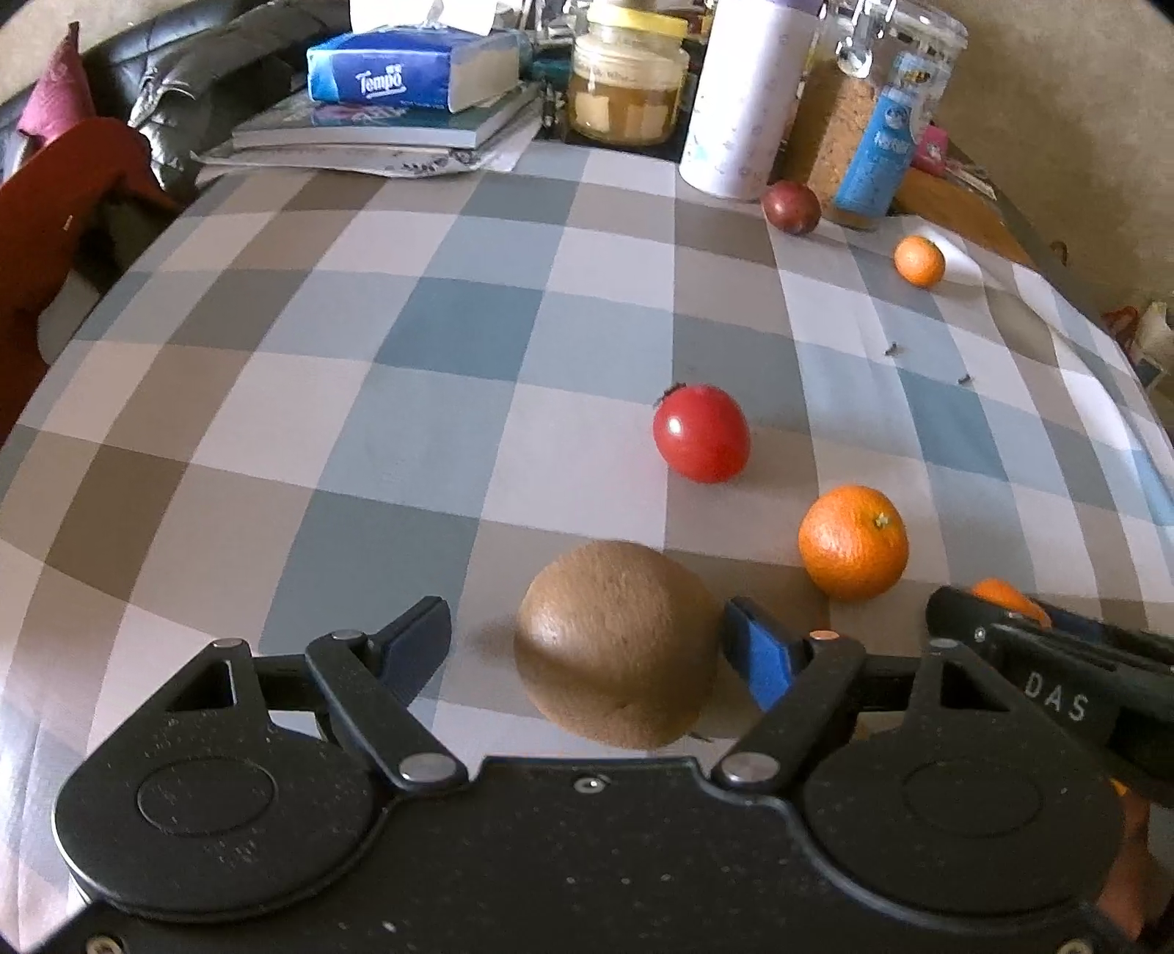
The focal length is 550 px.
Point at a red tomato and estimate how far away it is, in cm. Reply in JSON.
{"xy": [702, 434], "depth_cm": 18.9}
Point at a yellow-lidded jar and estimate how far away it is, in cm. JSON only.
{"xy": [628, 84], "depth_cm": 32.8}
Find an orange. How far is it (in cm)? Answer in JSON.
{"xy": [852, 541], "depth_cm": 16.9}
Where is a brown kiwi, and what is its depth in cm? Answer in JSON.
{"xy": [621, 672], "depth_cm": 12.3}
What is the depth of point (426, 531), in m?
0.184
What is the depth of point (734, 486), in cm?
21.0
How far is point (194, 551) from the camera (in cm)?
16.5
